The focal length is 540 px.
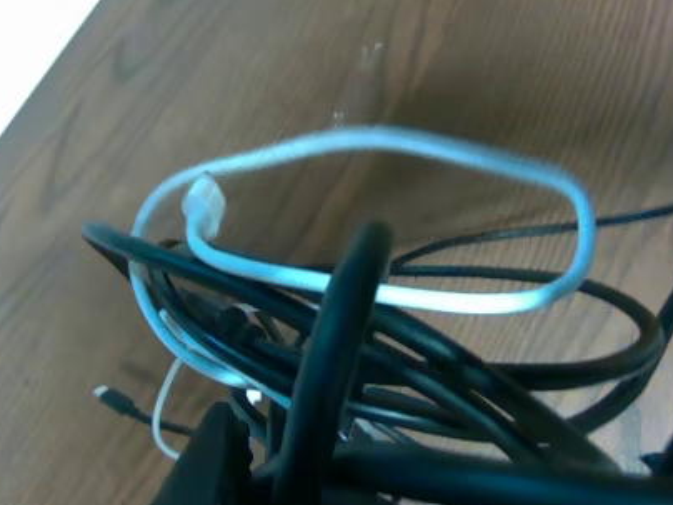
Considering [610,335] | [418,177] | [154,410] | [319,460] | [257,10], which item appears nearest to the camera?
[319,460]

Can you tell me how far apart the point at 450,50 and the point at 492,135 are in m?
0.082

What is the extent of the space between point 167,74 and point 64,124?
10.7 centimetres

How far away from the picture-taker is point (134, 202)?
418 millimetres

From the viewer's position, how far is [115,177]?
16.96 inches

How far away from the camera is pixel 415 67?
415 mm

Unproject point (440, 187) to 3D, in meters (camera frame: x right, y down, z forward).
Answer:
(0.068, -0.044, 0.373)

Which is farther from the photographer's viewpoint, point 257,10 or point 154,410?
point 257,10

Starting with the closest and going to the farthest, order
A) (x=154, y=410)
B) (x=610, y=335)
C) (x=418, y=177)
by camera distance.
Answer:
(x=610, y=335) < (x=154, y=410) < (x=418, y=177)

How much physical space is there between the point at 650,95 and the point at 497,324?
183mm

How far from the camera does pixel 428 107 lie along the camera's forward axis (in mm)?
399

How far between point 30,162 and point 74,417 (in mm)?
239

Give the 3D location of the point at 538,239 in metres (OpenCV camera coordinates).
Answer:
(0.122, -0.008, 0.348)

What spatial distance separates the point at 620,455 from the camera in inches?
11.71

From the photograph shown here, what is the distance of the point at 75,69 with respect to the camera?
492 millimetres

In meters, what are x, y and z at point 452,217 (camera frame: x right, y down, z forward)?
(0.074, -0.023, 0.363)

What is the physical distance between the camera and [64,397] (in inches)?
14.36

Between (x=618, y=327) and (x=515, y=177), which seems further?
(x=515, y=177)

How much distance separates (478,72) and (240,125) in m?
0.183

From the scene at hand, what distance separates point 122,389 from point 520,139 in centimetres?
31.8

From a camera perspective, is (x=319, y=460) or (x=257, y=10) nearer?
(x=319, y=460)

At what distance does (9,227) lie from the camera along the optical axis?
433 millimetres

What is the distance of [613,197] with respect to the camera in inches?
13.77
